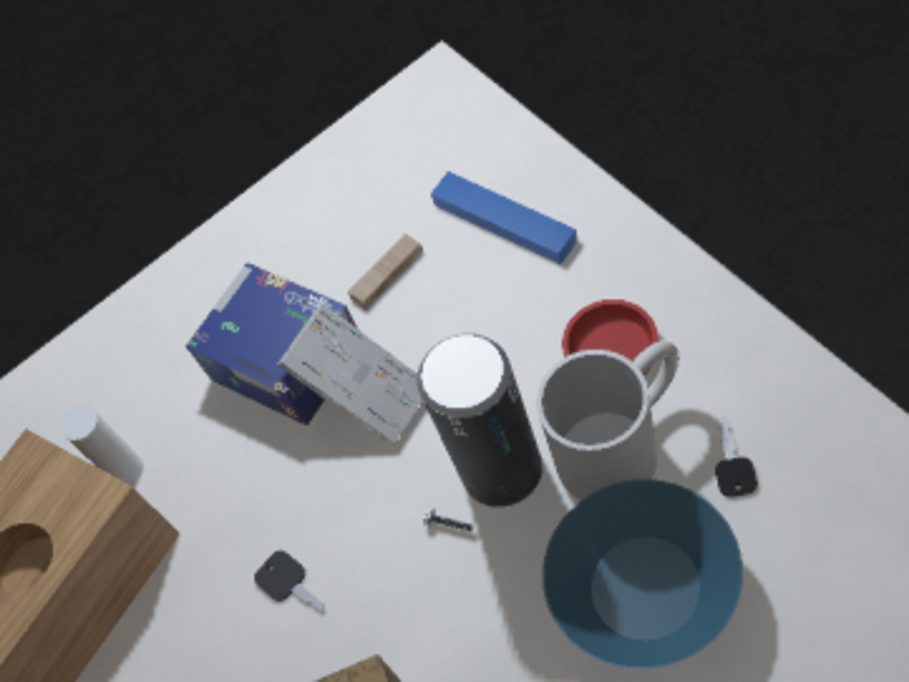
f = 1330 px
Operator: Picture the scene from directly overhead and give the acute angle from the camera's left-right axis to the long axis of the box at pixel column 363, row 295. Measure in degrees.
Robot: Approximately 48°.
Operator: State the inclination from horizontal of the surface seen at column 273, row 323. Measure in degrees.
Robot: Approximately 0°.
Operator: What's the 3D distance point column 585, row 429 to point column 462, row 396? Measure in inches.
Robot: Approximately 5.8 inches.
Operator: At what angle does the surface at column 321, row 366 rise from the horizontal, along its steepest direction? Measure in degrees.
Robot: Approximately 38°.
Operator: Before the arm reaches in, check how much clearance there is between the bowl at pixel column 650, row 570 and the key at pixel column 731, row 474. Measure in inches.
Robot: Approximately 1.4 inches.
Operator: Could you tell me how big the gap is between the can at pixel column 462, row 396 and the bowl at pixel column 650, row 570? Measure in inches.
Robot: Approximately 1.5 inches.
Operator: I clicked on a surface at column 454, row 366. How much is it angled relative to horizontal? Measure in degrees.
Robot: Approximately 0°.
